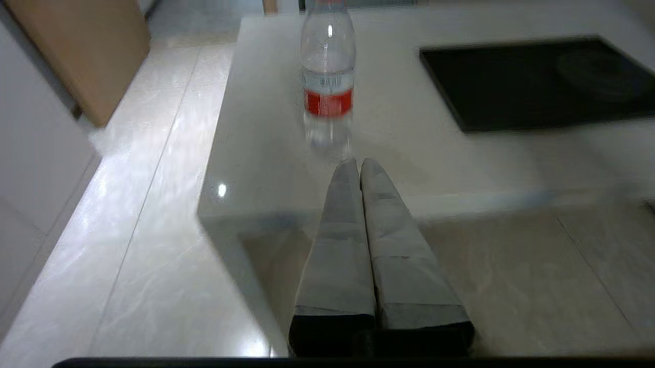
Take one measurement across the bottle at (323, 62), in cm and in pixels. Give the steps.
Real size ≈ 6.4 cm
Edges: (301, 62), (354, 62)
Apparent size = 354 - 301 = 53 px
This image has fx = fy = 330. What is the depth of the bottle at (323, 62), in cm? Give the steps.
Distance from the camera = focal length × real size / apparent size = 330 × 6.4 / 53 = 39.8 cm
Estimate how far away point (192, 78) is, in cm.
238.4
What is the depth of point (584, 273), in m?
1.10
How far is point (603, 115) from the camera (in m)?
0.51
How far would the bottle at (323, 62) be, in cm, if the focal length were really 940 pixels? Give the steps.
Distance from the camera = focal length × real size / apparent size = 940 × 6.4 / 53 = 113.5 cm
